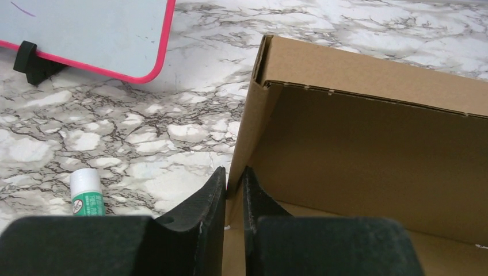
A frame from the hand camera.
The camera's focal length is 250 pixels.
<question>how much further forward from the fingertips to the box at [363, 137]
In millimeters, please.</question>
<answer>10 millimeters or so.</answer>
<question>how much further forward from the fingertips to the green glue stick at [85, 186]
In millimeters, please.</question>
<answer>9 millimeters or so.</answer>
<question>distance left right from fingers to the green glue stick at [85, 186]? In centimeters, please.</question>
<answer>Maybe 10.9 centimeters left.</answer>
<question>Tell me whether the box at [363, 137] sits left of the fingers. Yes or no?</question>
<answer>No</answer>
